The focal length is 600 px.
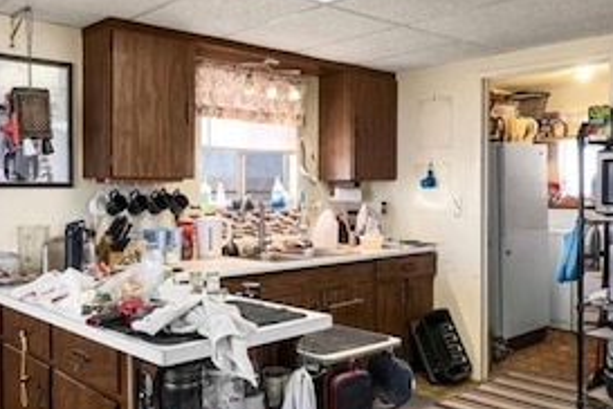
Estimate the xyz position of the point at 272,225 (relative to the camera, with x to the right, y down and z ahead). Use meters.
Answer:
(-0.26, 0.15, 4.25)

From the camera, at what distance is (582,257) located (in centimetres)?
357

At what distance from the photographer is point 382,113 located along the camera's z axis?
4.68 m

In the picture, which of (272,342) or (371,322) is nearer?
(272,342)

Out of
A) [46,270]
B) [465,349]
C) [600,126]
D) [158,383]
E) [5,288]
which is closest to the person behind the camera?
[158,383]

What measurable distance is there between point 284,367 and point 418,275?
2532 millimetres

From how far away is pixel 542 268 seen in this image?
18.0 feet

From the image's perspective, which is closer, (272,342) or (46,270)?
(272,342)

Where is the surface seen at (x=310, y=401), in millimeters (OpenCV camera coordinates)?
(2, 623, 1931)

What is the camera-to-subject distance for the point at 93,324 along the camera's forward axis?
1.81m

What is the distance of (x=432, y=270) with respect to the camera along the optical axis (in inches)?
180

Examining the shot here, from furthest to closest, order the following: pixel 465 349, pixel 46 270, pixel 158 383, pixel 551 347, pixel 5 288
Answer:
pixel 551 347
pixel 465 349
pixel 46 270
pixel 5 288
pixel 158 383

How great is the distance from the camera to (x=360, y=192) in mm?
4806

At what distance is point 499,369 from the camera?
184 inches

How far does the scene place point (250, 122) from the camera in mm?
4137

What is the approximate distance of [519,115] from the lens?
5.86 metres

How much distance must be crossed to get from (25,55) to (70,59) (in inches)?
9.7

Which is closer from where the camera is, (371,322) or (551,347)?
(371,322)

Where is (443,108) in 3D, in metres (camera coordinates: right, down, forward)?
(0.95, -0.69, 4.52)

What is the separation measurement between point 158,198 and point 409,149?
212 centimetres

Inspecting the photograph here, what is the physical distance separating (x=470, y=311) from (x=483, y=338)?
0.20 m

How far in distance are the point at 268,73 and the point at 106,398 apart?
2888mm

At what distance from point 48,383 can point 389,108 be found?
11.1 ft
